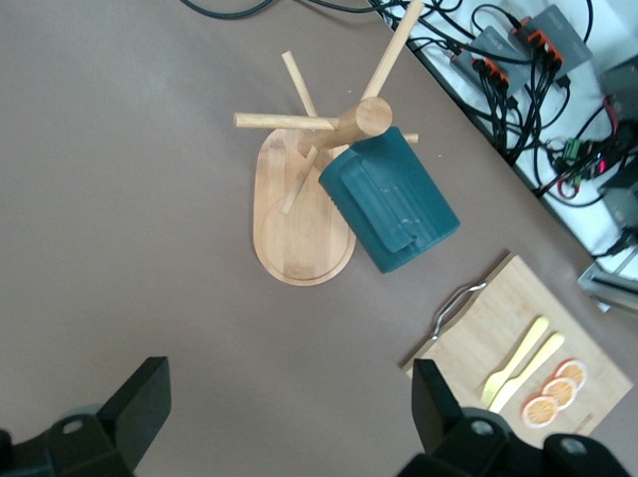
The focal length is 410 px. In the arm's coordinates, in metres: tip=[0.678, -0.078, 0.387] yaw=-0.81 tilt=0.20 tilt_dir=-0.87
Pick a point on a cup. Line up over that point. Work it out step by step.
Cup: at (390, 214)
Going straight down, the gripper lands at: (251, 246)
Error right in the picture ≈ 0.091 m
Error up in the picture ≈ 0.057 m
Picture right, in the arm's axes = (cos(yaw), sin(yaw)) = (cos(-0.81), sin(-0.81)) = (0.689, -0.724)
Picture up, in the arm's axes = (-sin(yaw), cos(yaw)) = (0.724, 0.689)
Move = error right × picture right + error up × picture up = 0.091 × (0.689, -0.724) + 0.057 × (0.724, 0.689) = (0.104, -0.027) m
Target = tip + move = (0.678, -0.078) + (0.104, -0.027) = (0.782, -0.105) m
Distance to move = √(0.104² + (-0.027)²) = 0.107 m
Lined up already (within 0.02 m)? 0.107 ≥ 0.02, so no
